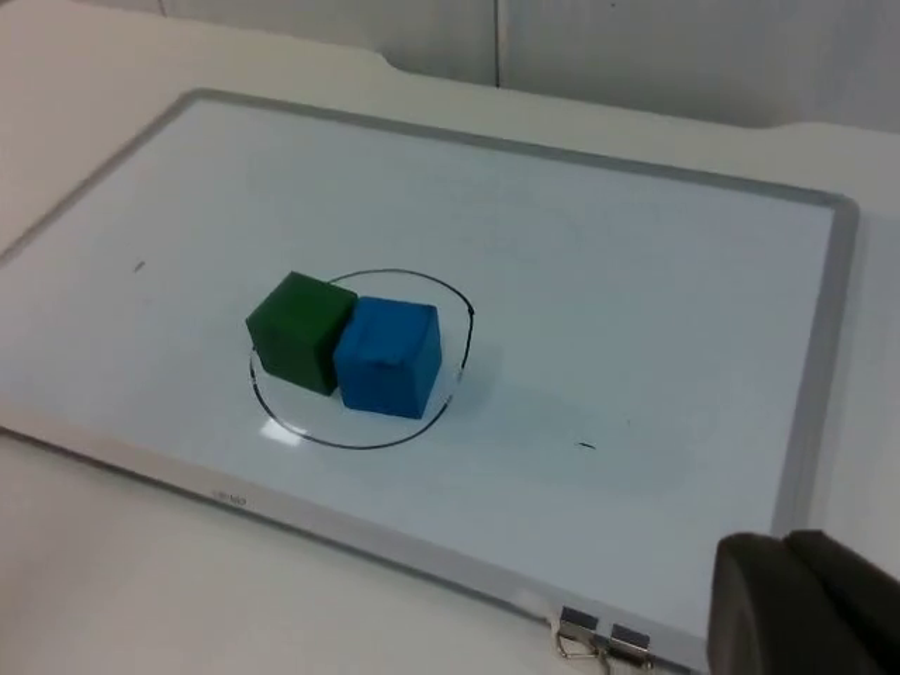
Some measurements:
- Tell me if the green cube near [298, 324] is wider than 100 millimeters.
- no
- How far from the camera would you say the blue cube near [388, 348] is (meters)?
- about 0.479 meters
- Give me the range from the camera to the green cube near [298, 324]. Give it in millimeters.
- about 499 millimeters
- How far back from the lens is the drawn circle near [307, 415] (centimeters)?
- about 51.6 centimeters
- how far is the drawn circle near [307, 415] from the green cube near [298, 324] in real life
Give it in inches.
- about 2.3 inches
